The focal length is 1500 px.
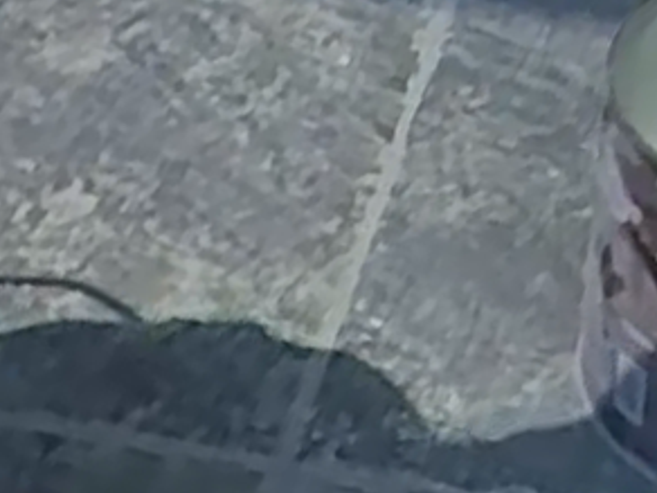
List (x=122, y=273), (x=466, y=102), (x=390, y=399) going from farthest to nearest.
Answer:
(x=466, y=102), (x=122, y=273), (x=390, y=399)

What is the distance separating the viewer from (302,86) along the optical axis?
79.1cm

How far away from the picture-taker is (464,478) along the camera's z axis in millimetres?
596

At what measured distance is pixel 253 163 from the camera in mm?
750

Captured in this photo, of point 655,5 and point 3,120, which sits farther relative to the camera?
point 3,120

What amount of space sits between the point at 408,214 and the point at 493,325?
0.081 m

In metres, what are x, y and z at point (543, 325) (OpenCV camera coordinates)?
(0.094, 0.034, 0.653)

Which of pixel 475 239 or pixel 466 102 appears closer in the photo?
pixel 475 239

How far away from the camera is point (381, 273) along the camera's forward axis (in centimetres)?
68.1

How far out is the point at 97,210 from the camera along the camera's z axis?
0.728m

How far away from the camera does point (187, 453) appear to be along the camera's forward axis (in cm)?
61.8

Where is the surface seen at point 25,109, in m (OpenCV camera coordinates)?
(-0.159, -0.072, 0.792)

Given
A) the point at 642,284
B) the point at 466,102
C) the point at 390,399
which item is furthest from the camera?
the point at 466,102

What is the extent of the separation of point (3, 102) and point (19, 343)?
183 mm

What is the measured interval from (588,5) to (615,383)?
0.313 meters

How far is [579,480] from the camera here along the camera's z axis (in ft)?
1.927

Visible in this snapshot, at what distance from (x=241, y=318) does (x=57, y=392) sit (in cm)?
8.6

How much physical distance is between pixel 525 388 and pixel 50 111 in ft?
1.003

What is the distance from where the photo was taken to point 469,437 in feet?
2.007

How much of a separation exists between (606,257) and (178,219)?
247 millimetres

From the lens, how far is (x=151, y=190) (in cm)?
73.6

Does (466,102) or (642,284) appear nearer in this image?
(642,284)

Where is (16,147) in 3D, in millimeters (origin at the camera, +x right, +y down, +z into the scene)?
(-158, -50, 770)
